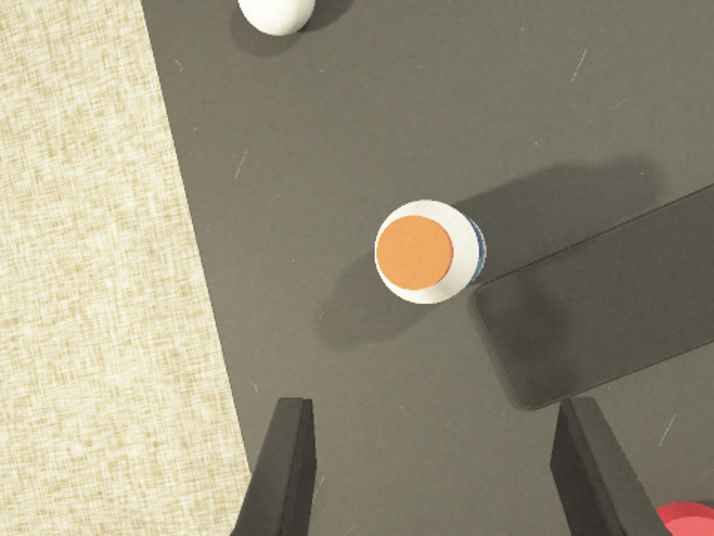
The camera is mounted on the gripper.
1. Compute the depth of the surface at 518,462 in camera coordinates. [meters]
0.344 meters
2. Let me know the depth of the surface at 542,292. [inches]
13.0 inches
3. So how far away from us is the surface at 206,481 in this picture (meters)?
1.397 meters
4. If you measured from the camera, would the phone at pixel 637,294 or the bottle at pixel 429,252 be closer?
the bottle
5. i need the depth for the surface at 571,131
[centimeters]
33.1 centimeters
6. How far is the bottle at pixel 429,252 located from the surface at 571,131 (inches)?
5.6 inches
